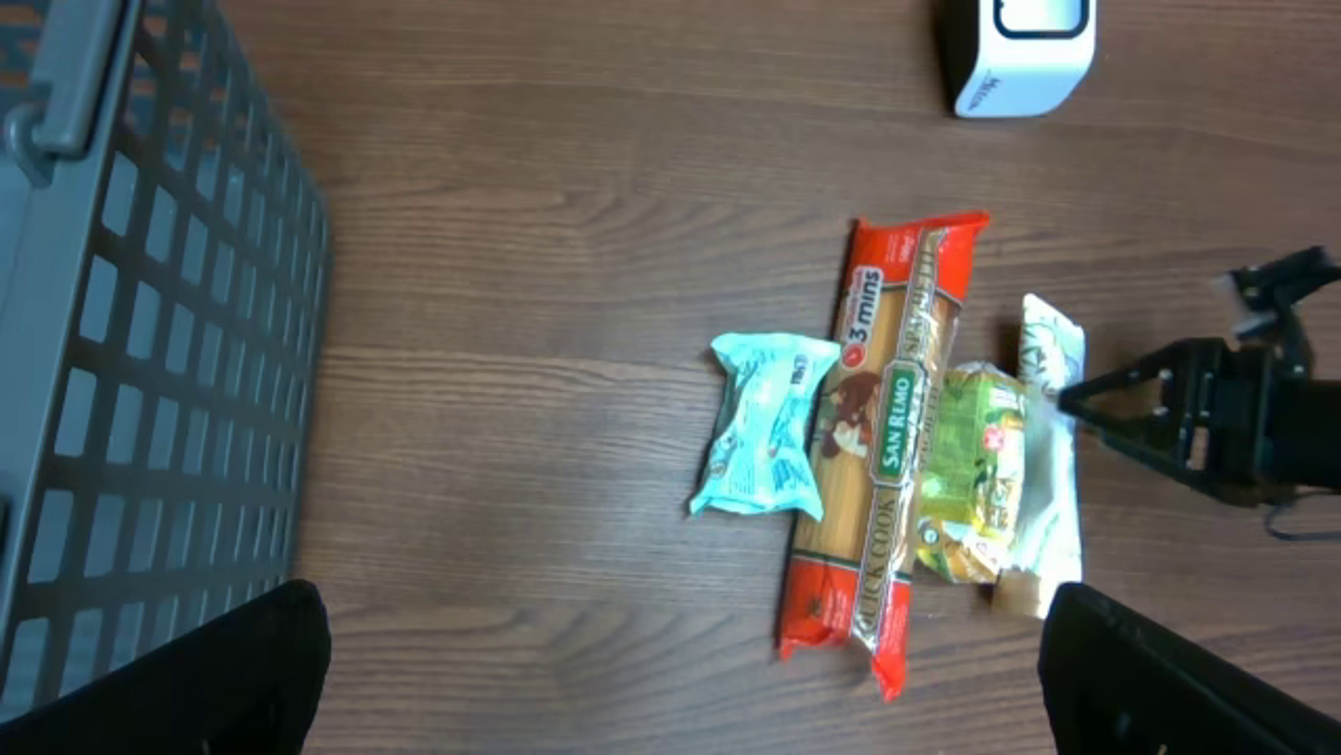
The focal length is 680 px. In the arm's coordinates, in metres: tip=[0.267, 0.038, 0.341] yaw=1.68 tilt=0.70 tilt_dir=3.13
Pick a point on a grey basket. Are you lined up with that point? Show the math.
Grey basket: pixel (164, 261)
Spot straight below the gripper: (612, 562)
Gap right in the picture ≈ -0.167 m
Gap up in the picture ≈ 0.105 m
Picture right, in the arm's axes = (cos(yaw), sin(yaw)) = (cos(1.68), sin(1.68)) = (-0.109, 0.994)
Picture up, in the arm's axes = (-sin(yaw), cos(yaw)) = (-0.994, -0.109)
Move = gap right × picture right + gap up × picture up = -0.167 × (-0.109, 0.994) + 0.105 × (-0.994, -0.109) = (-0.086, -0.177) m
New position = tip + move = (0.267, 0.038) + (-0.086, -0.177) = (0.181, -0.139) m
Length of the move = √((-0.086)² + (-0.177)²) = 0.197 m
Lined up (within 0.02 m)? 0.197 ≥ 0.02, so no
